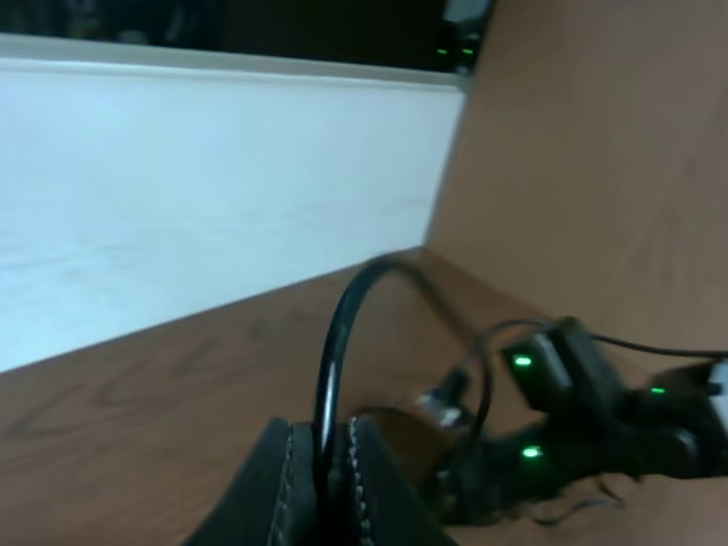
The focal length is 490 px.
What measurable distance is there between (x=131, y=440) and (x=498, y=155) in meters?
0.836

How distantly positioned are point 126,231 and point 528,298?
77.9 cm

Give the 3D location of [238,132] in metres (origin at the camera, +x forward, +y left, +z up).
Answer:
(0.673, 0.175, 0.195)

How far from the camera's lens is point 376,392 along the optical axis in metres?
0.701

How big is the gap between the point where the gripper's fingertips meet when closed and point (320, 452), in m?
0.014

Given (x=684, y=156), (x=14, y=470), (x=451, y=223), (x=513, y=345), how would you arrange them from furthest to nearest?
1. (x=451, y=223)
2. (x=684, y=156)
3. (x=14, y=470)
4. (x=513, y=345)

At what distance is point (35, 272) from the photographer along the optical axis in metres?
0.548

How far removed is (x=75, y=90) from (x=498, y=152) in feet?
2.547

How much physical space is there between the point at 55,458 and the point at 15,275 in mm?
212

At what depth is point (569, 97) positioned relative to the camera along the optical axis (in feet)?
2.974

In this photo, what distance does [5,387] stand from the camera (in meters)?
0.553

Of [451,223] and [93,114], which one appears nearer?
[93,114]

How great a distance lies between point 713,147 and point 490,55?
0.418 metres

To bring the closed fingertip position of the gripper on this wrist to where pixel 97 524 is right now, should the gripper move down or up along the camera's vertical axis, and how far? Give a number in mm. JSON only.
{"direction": "down", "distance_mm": 204}

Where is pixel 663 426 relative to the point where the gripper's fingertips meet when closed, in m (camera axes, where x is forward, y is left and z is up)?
(0.242, -0.204, -0.067)

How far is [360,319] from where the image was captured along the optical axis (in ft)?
2.807

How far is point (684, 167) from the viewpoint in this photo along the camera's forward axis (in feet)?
2.689

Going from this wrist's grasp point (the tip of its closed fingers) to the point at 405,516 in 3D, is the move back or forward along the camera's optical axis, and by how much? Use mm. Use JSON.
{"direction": "back", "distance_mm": 34}

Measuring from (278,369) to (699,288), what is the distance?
2.285ft

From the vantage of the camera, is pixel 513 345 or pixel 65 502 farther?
pixel 65 502

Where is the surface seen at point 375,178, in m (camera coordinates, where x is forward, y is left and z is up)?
(0.947, -0.019, 0.181)

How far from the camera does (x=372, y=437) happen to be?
0.083 m

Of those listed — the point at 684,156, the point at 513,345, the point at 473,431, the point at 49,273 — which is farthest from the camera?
the point at 684,156

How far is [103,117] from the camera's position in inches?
20.87

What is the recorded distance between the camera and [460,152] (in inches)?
42.26

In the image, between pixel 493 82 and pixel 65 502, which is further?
pixel 493 82

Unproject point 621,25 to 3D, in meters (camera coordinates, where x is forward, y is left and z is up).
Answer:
(0.830, -0.417, 0.405)
